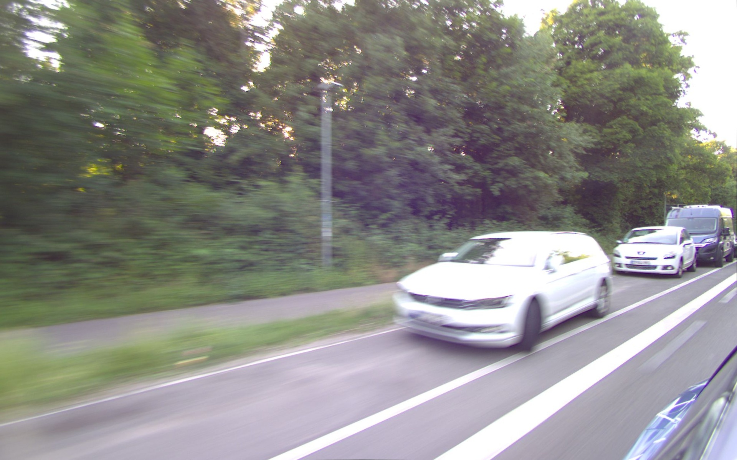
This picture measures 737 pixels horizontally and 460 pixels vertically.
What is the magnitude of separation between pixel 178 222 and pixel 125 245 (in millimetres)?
2412

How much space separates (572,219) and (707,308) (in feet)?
54.2

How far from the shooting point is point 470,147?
23.1 m

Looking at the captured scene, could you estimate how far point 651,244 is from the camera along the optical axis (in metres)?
12.2

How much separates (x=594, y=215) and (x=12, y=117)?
33.6 meters

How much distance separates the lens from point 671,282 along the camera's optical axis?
10419 millimetres

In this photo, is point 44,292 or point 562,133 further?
point 562,133

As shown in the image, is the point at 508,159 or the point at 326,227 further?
the point at 508,159

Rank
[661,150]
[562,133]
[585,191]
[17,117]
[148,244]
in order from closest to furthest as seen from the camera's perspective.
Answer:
1. [17,117]
2. [148,244]
3. [562,133]
4. [661,150]
5. [585,191]

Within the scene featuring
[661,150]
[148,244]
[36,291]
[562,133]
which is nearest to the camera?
[36,291]

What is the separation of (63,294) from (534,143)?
23861 mm

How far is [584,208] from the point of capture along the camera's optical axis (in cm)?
3019

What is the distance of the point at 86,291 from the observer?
7463mm

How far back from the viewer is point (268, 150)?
51.7ft

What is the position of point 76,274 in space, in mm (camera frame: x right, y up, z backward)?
(-5745, -944, -7628)

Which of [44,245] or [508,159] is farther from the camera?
[508,159]

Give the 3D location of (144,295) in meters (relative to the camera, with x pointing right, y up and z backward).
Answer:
(-4.29, -1.32, -7.46)

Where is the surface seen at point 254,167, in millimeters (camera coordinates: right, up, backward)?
(-4298, 2218, -15046)

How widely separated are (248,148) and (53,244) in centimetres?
820

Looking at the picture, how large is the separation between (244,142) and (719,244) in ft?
65.0

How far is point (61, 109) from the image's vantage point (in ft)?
21.8

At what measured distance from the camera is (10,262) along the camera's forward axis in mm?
6824

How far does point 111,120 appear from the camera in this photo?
7169mm
